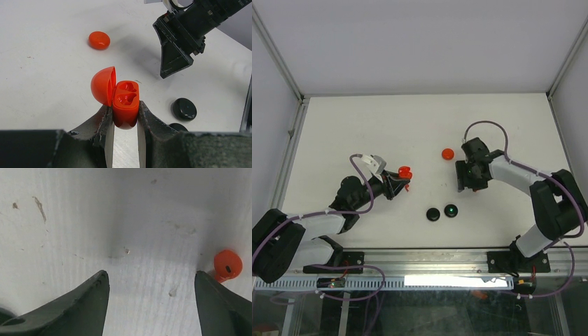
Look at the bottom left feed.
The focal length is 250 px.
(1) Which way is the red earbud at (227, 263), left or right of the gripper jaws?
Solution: Right
